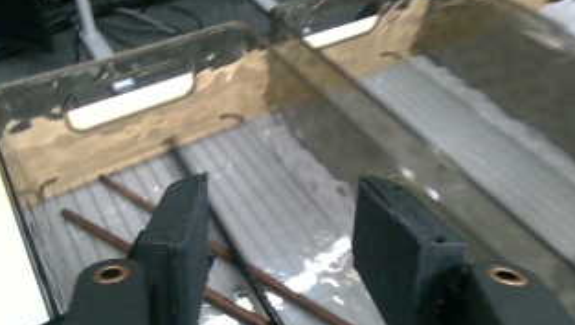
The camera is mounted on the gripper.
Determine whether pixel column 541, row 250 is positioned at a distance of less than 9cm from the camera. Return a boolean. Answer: false
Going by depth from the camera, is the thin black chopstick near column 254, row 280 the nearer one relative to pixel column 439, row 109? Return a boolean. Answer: true
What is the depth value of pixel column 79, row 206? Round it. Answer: approximately 24cm
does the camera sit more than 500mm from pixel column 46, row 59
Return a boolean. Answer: true
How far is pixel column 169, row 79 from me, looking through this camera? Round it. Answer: approximately 25cm
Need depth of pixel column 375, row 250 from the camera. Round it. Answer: approximately 9cm
